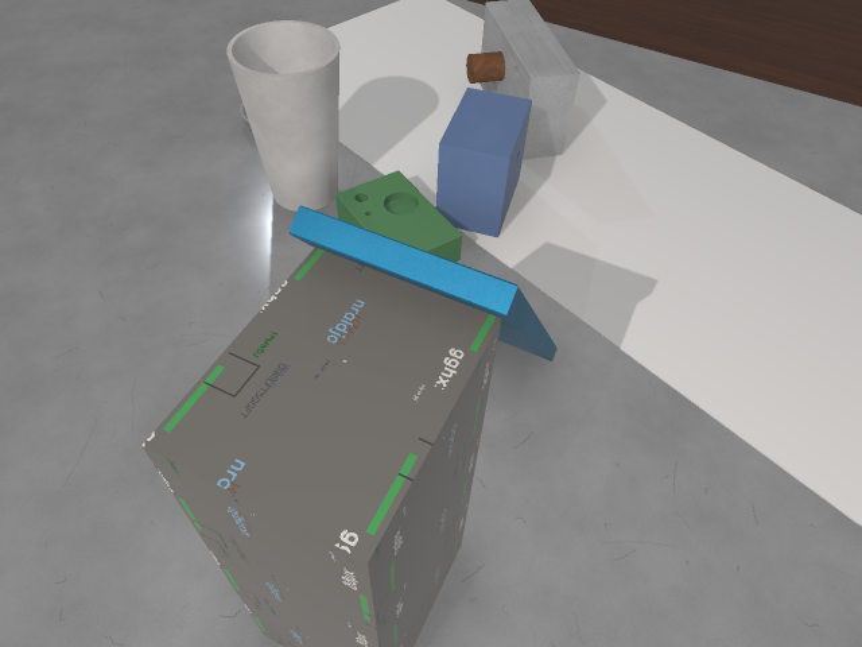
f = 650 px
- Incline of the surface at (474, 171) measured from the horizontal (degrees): 90
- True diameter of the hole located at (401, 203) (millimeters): 24
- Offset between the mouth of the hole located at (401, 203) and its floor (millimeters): 6
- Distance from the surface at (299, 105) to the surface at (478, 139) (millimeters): 114
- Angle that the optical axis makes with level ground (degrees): 51
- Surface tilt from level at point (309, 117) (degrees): 85
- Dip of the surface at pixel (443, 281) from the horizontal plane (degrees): 36
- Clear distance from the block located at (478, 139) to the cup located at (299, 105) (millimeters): 72
